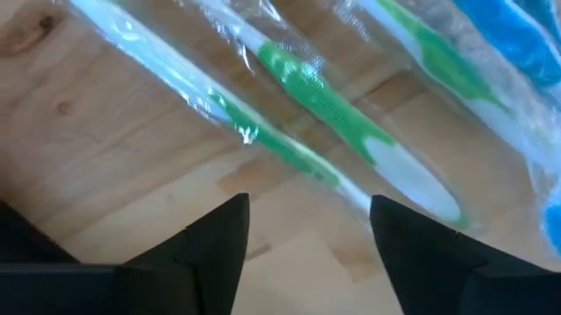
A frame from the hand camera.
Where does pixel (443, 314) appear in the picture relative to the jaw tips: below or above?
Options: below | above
below
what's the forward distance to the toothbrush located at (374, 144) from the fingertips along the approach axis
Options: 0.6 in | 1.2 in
0.6 in
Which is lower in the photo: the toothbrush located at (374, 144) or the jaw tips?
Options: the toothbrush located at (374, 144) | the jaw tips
the jaw tips
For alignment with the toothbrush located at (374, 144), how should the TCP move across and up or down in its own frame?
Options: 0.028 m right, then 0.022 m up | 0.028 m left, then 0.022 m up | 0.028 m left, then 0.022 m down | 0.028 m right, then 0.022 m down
0.028 m right, then 0.022 m up
